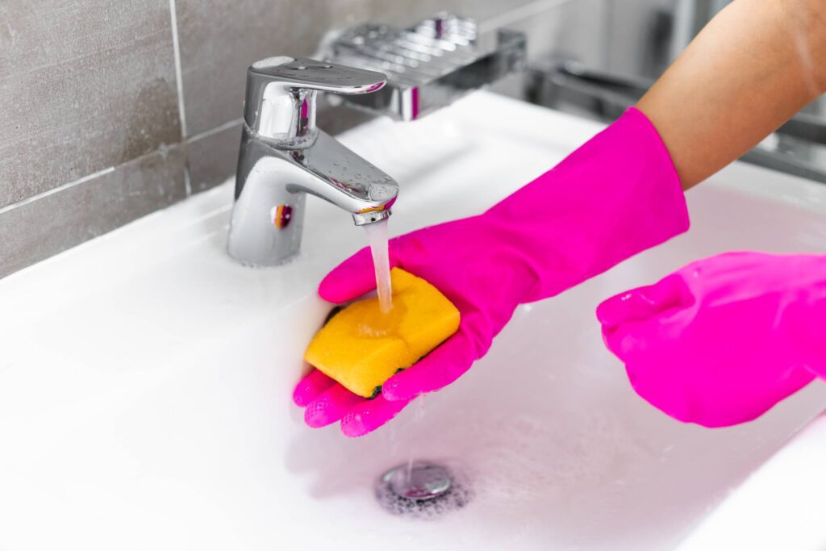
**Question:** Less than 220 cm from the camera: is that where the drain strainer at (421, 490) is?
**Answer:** yes

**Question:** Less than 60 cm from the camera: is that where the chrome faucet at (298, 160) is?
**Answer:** no

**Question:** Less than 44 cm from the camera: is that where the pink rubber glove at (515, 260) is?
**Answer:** no

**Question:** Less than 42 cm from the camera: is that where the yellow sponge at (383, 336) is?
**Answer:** no

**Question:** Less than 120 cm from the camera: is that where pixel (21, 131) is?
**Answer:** yes

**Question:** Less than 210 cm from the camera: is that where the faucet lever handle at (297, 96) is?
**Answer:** yes

